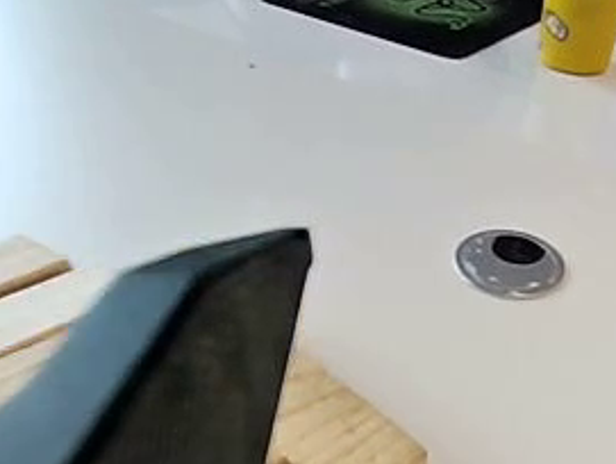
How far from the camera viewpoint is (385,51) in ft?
2.02

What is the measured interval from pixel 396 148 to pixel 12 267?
231 millimetres

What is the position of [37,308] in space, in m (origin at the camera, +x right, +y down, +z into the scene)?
(-0.098, 0.029, 0.295)

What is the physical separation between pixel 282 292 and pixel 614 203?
1.153 feet

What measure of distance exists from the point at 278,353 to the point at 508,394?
19.9 centimetres

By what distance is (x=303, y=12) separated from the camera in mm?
705

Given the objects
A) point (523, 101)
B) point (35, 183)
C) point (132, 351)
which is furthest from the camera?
point (523, 101)

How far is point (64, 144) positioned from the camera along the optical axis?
0.46 metres

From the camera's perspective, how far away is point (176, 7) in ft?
2.28

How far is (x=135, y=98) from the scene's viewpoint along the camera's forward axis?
1.691 ft

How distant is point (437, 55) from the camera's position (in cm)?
61.1

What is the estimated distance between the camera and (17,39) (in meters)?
0.61

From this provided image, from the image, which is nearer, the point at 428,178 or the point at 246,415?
the point at 246,415

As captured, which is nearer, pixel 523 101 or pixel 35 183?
pixel 35 183

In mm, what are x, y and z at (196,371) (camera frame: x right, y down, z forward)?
(-11, 14, 75)

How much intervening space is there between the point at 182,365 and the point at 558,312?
27.0 centimetres

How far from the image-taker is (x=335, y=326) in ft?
1.02

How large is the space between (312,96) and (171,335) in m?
0.47

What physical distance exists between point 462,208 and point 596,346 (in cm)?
12.6

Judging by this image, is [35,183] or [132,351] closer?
[132,351]

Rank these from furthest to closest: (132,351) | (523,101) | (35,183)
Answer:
(523,101)
(35,183)
(132,351)

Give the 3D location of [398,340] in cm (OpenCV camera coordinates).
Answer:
(3.9, 4.7, 29.9)

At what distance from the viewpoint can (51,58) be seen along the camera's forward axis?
1.890ft
